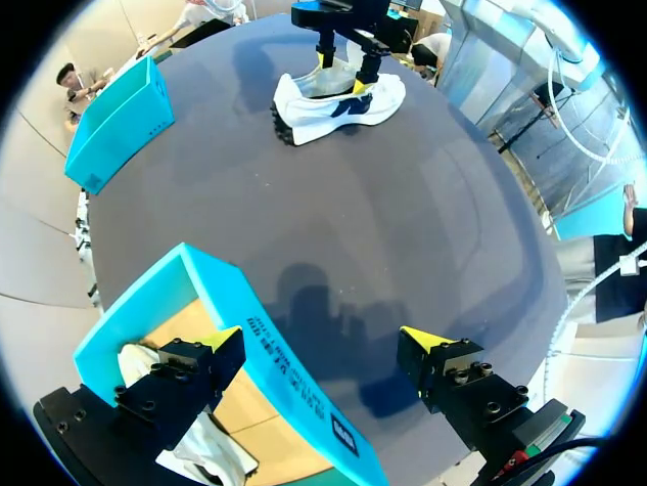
**Question:** If I'm looking through this camera, how far away is the point at (358,145)? (Unit: cm)
**Answer:** Around 35.6 cm

**Question:** What's the distance to the point at (363,119) from the camera position? (Unit: cm)
**Answer:** Around 35.5 cm

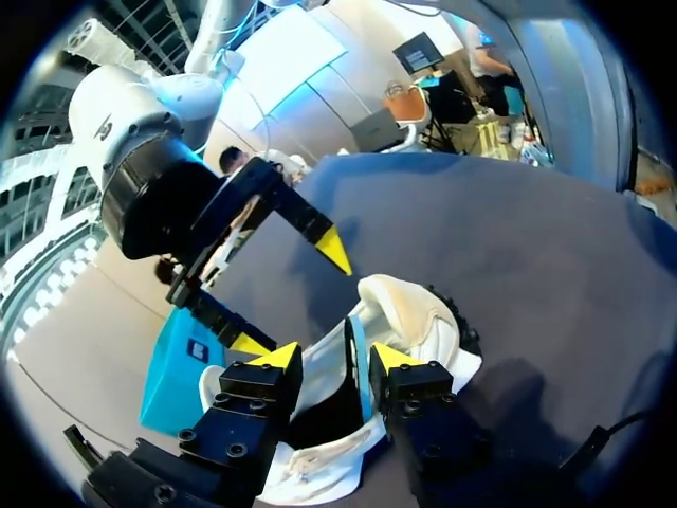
**Question:** If I'm looking through this camera, how far away is the point at (315,107)? (Unit: cm)
**Answer:** Around 166.7 cm

**Question:** What's the distance to the point at (376,203) from the camera position? (Unit: cm)
**Answer:** Around 41.0 cm

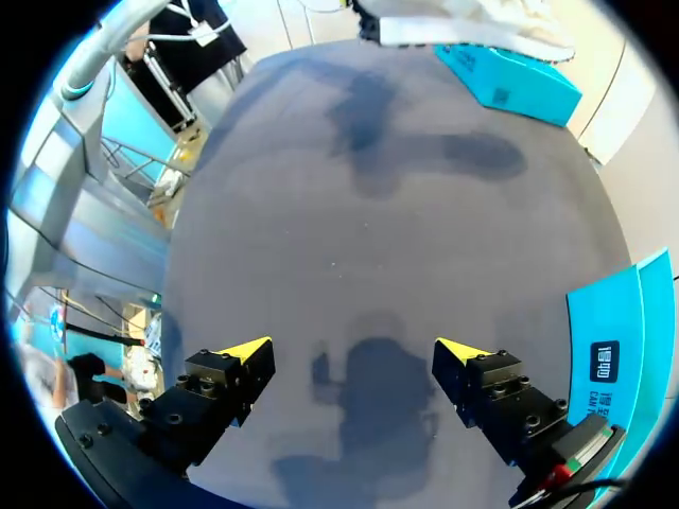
**Question:** If I'm looking through this camera, how far away is the point at (324,420)? (Unit: cm)
**Answer:** Around 20.8 cm

**Question:** What's the distance to the point at (400,133) from the camera position? (Unit: cm)
**Answer:** Around 32.4 cm

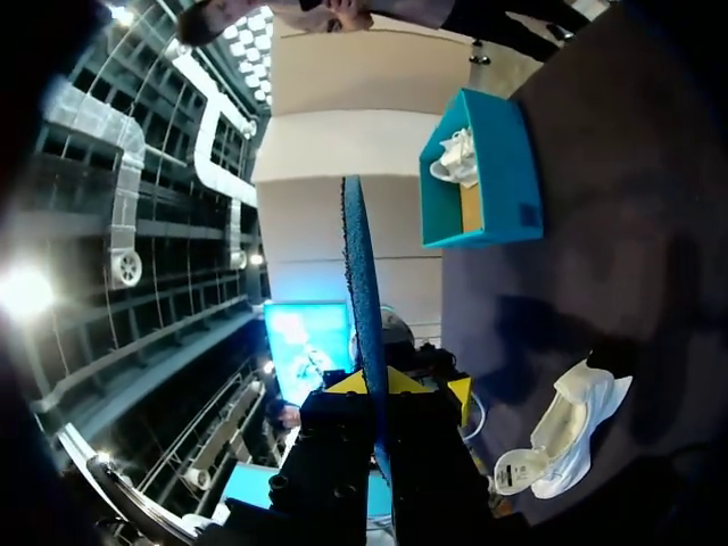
**Question:** If I'm looking through this camera, how far away is the point at (280,324)? (Unit: cm)
**Answer:** Around 166.5 cm

**Question:** What's the distance to the point at (220,274) from the camera position? (Unit: cm)
**Answer:** Around 530.8 cm

